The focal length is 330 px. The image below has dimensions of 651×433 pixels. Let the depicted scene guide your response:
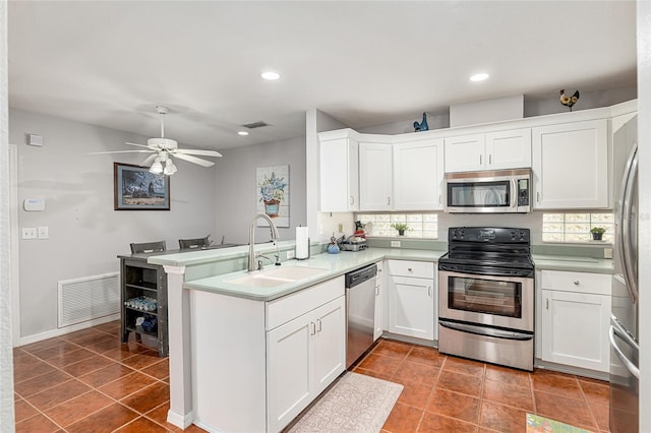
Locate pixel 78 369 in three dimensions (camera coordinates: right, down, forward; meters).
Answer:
(-2.22, 1.38, 2.96)

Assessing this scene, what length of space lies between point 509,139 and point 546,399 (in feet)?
7.47

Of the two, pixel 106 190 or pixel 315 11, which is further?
pixel 106 190

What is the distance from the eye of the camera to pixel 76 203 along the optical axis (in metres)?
4.00

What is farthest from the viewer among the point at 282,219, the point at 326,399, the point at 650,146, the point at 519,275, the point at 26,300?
the point at 282,219

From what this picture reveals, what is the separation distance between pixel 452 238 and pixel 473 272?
71cm

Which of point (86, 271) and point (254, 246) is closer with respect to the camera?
point (254, 246)

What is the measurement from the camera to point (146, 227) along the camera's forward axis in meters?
4.81

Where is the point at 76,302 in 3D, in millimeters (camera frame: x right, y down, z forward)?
(-2996, 1035, 3957)

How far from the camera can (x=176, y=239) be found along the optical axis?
529 centimetres

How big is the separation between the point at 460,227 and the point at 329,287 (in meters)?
1.97

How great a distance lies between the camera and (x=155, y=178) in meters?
4.90

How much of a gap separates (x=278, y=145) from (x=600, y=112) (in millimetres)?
4043

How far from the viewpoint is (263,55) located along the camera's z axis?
2412 mm

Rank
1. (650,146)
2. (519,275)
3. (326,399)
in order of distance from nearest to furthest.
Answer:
(650,146), (326,399), (519,275)

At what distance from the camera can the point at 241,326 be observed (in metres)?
1.94

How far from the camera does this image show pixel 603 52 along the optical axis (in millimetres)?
2381

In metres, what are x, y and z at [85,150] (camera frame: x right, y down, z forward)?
(-3.01, -0.82, 4.12)

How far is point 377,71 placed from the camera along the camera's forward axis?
2.71 m

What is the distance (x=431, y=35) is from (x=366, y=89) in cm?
99

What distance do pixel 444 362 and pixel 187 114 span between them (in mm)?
3787

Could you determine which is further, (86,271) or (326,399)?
(86,271)

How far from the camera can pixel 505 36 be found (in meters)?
2.18
